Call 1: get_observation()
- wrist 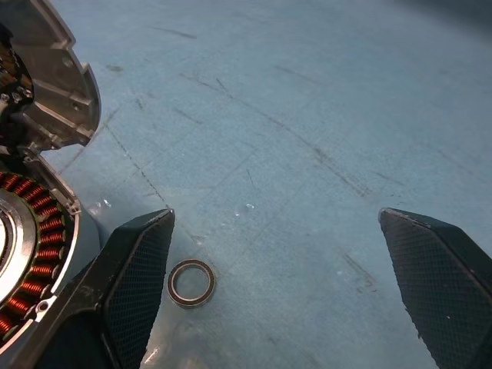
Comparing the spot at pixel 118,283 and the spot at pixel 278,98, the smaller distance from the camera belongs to the spot at pixel 118,283.
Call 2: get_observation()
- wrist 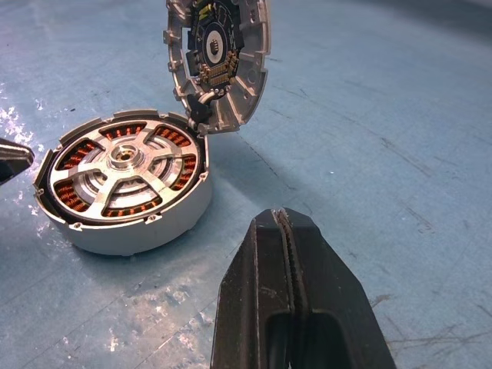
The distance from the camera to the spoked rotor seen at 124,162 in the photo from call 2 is 163 mm.
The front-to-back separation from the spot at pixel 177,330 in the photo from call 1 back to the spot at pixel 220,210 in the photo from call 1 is 35 mm.
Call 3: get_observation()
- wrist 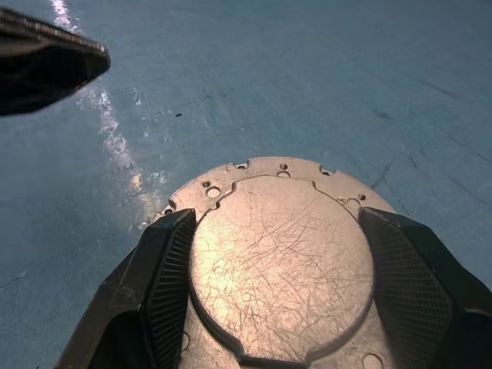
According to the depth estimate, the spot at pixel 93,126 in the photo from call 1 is 115 mm from the camera.
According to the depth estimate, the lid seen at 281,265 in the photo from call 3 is 90 mm from the camera.
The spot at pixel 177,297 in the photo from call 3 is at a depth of 79 mm.
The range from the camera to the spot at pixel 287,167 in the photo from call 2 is 214 mm.
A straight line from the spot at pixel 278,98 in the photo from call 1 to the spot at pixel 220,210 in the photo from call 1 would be 101 mm long.
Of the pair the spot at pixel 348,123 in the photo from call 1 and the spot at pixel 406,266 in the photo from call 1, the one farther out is the spot at pixel 348,123 in the photo from call 1.
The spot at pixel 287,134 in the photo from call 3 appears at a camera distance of 186 mm.
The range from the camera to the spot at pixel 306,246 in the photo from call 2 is 75 mm.
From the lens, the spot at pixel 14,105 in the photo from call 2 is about 259 mm away.
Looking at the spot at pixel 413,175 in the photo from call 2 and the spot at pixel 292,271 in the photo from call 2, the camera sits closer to the spot at pixel 292,271 in the photo from call 2.
